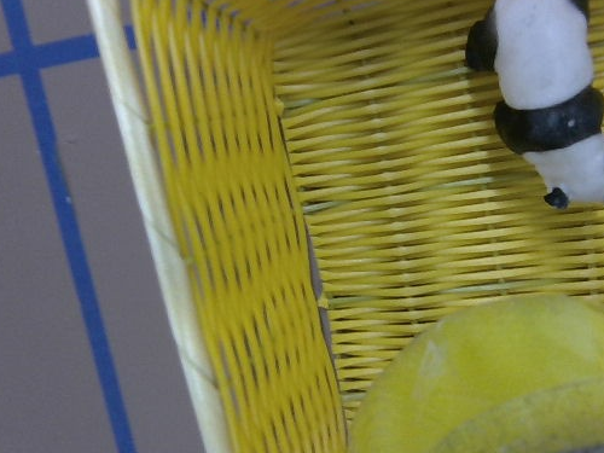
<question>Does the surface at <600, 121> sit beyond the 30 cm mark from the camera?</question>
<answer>nope</answer>
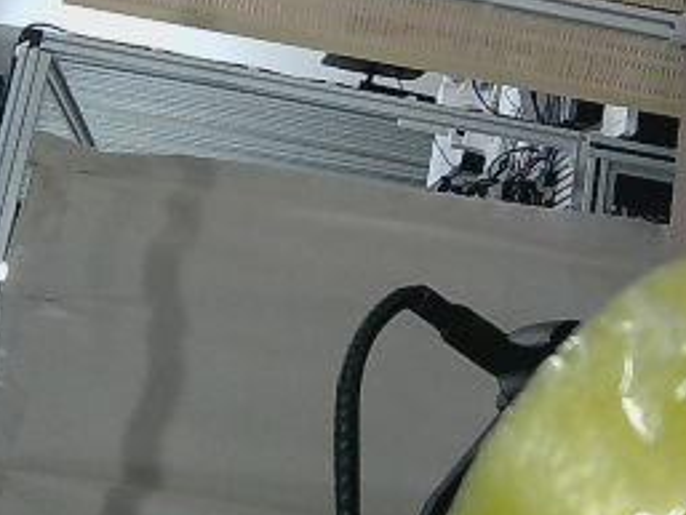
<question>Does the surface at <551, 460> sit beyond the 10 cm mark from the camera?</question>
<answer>yep</answer>
